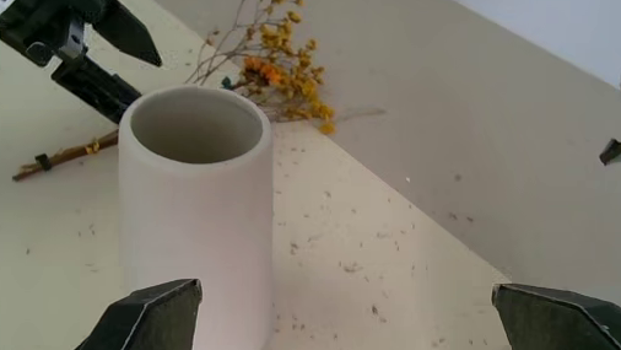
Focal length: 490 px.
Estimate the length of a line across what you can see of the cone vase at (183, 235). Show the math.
Actual span: about 6.2 cm
Edge pixels: (120, 235), (271, 235)
Apparent span = 271 - 120 = 151 px
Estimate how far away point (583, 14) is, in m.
0.58
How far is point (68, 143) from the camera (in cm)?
36.1
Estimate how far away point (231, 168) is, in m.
0.17
